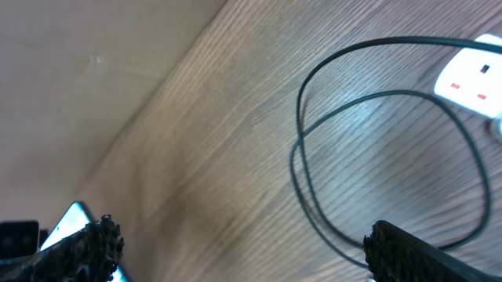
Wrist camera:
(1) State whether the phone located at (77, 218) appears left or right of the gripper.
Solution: Left.
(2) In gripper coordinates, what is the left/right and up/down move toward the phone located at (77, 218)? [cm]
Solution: Left 17.4 centimeters / down 10.6 centimeters.
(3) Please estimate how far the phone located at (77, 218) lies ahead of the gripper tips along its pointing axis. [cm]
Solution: Around 12.5 centimeters.
